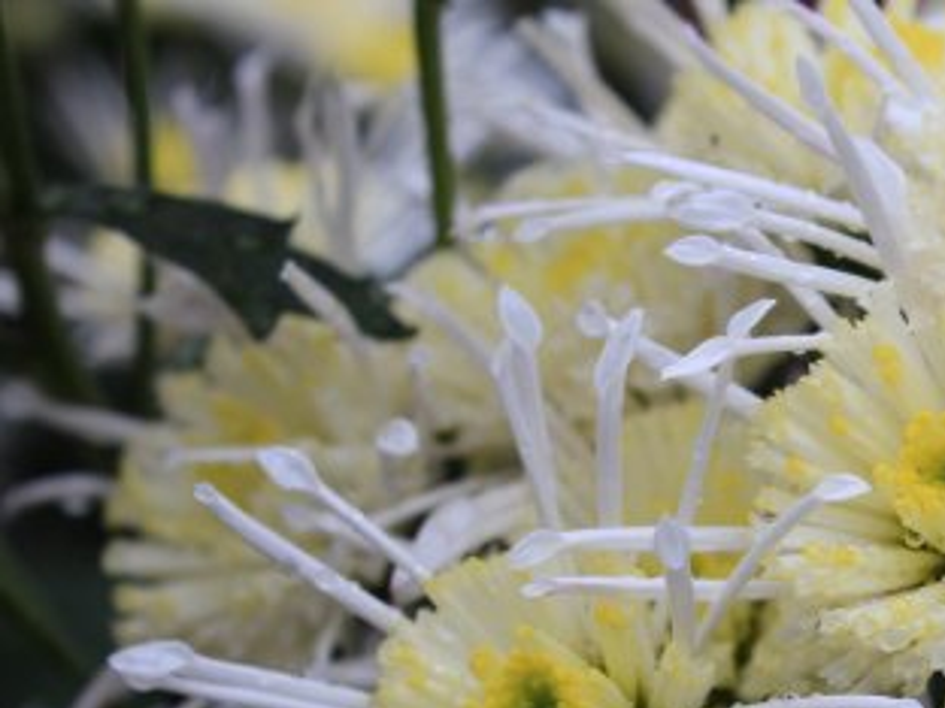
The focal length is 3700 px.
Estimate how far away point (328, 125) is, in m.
0.423
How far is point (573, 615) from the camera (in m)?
0.355
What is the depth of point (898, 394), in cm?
34.5
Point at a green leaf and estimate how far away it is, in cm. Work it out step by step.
Position in the image: (225, 252)
Endpoints: (56, 189), (410, 328)
Apparent size = √((410 - 56)² + (328 - 189)²) = 380 px
Physical size ≈ 4.1 cm
Distance = focal length × physical size / apparent size = 3700 × 4.1 / 380 = 39.9 cm
